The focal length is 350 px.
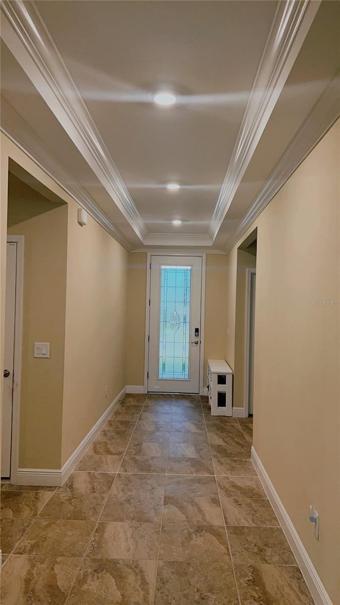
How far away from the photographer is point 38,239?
8.96 ft

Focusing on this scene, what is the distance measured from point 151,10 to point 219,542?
2.70 metres

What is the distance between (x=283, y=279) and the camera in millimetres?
2365

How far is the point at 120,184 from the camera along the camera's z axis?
313cm

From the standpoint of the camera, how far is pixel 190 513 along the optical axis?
8.02 ft

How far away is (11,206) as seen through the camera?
8.90 feet

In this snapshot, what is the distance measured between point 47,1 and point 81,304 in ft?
7.38

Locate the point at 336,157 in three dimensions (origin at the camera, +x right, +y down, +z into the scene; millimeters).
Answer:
(746, -653, 1574)

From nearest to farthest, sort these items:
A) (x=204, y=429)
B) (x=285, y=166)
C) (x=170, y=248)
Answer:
(x=285, y=166) → (x=204, y=429) → (x=170, y=248)

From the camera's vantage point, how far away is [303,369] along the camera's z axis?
6.39 ft

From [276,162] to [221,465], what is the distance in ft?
8.46

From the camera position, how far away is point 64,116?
6.01ft

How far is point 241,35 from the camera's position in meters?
1.39

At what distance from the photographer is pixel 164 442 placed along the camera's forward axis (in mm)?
3730

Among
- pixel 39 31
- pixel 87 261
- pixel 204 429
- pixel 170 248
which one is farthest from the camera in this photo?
pixel 170 248

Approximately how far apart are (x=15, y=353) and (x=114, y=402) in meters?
2.43

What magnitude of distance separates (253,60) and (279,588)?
2530mm

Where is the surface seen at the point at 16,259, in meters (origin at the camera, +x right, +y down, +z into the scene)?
(-1.19, -0.34, 2.71)

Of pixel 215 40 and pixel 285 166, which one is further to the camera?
pixel 285 166

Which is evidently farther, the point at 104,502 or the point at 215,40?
the point at 104,502

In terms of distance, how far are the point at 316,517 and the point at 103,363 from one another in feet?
9.47

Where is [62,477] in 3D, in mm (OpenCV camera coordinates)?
(-846, 1378, 2768)

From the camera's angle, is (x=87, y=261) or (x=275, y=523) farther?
(x=87, y=261)
